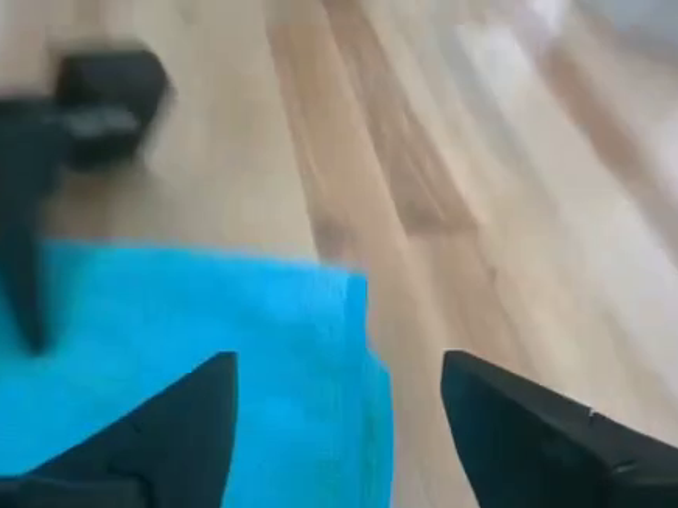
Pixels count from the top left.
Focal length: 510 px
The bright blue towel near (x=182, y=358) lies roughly 91 mm from the fingertips.
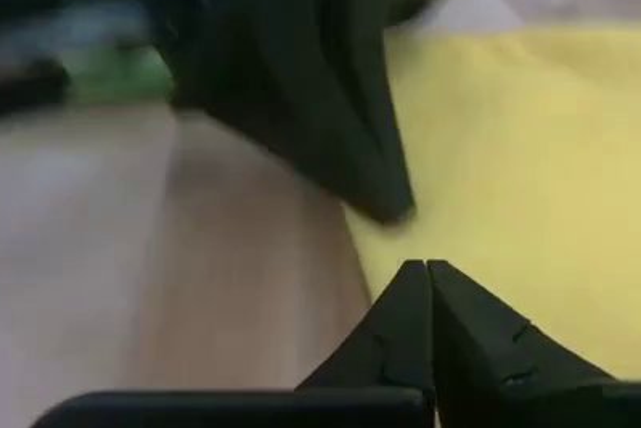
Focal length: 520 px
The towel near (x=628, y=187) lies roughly 104 mm from the fingertips.
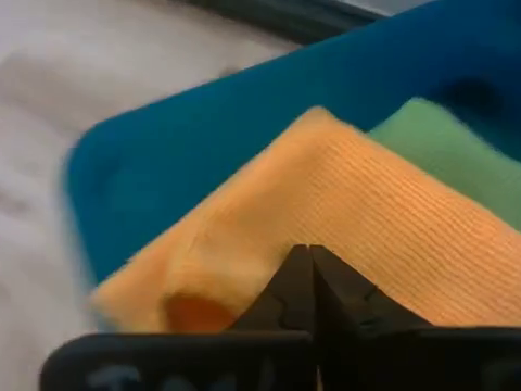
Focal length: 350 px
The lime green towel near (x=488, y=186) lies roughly 67 mm from the fingertips.
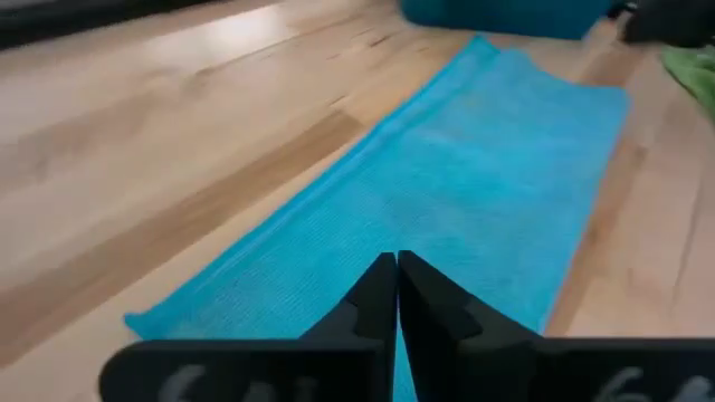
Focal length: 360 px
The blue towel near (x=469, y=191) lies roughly 150 mm from the fingertips.
